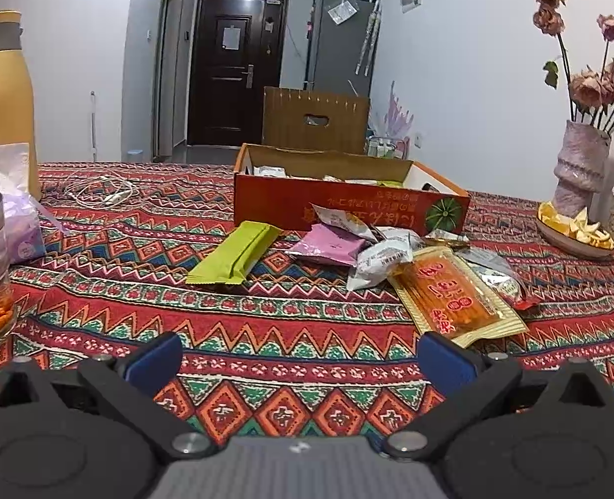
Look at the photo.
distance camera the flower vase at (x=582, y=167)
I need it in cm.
65.4 cm, roughly.
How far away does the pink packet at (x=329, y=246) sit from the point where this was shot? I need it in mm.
Estimated at 405 mm.
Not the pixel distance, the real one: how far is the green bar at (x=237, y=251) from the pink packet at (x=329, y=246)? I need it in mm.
They're about 102 mm apart.
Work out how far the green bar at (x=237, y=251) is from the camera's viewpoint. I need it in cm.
That's 36.3 cm.
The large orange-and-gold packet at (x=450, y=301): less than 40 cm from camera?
Yes
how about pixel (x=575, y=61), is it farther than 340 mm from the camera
Yes
